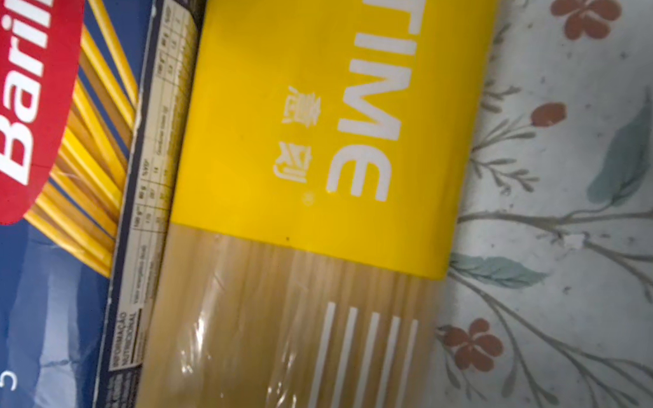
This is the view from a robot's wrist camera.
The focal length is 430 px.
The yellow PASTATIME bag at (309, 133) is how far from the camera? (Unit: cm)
Somewhere near 11.2 cm.
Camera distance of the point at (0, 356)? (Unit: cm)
Roughly 10.3 cm from the viewpoint.
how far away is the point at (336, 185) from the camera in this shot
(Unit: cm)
11.1 cm.
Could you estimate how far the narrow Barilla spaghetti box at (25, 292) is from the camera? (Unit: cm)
10.3 cm.
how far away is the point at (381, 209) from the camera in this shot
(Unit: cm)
11.1 cm, roughly.
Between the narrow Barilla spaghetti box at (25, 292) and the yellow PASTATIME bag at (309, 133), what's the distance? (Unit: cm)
Somewhere around 8.5 cm.
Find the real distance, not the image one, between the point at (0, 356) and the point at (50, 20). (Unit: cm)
Somewhere around 8.5 cm.
